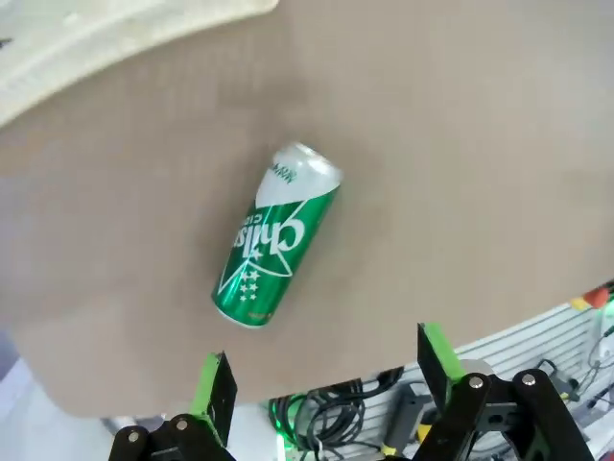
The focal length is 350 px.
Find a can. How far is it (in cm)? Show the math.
Location: (276, 248)
Edge pixels: (244, 221), (305, 251)
Apparent span = √((305 − 244)² + (251 − 221)²) = 68 px
True span ≈ 4.9 cm
Depth = focal length × true span / apparent span = 350 × 4.9 / 68 = 25.2 cm
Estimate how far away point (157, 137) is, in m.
0.253
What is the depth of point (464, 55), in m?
0.251
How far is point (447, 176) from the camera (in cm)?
28.7
